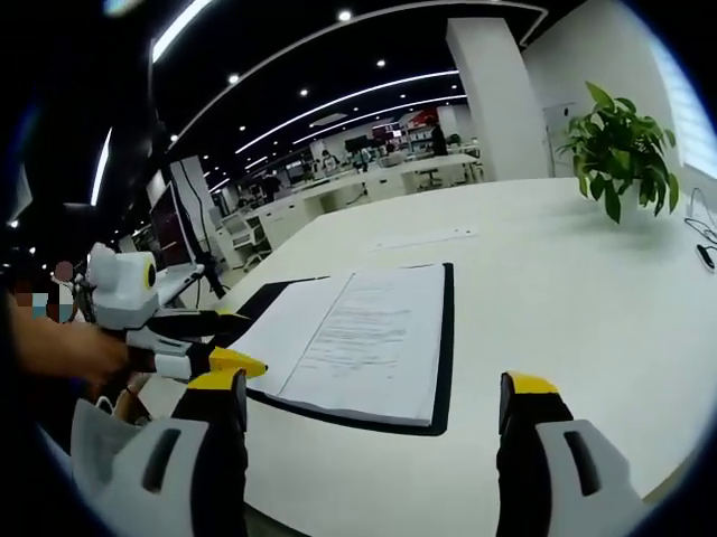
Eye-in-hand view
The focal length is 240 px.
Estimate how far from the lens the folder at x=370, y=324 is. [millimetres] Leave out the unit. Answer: 332
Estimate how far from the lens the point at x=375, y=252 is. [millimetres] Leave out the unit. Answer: 578
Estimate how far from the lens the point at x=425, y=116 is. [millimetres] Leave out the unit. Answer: 5271
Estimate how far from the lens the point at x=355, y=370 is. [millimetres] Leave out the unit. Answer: 262
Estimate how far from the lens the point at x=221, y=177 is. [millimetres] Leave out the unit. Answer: 4846
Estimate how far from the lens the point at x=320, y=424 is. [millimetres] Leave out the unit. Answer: 217
